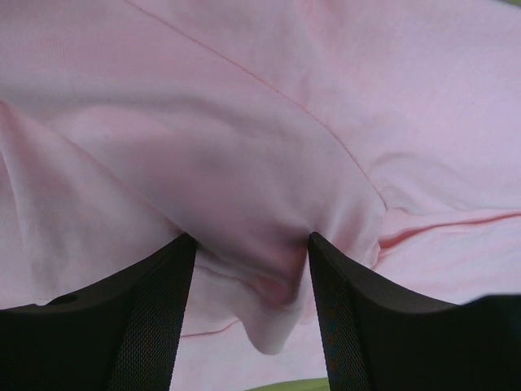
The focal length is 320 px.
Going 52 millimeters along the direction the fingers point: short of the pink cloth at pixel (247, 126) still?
no
